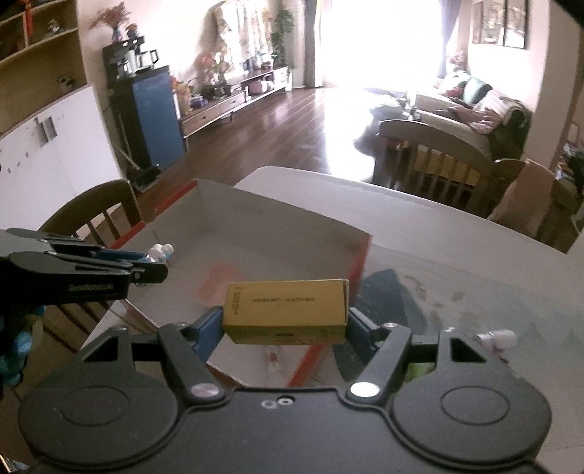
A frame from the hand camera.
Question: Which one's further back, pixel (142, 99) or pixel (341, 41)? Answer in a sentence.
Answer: Pixel (341, 41), it's more distant.

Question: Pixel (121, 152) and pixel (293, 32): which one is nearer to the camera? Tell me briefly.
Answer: Should be pixel (121, 152).

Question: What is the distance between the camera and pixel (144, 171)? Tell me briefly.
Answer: Roughly 193 cm from the viewpoint.

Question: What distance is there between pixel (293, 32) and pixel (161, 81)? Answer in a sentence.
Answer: That's roughly 287 cm.

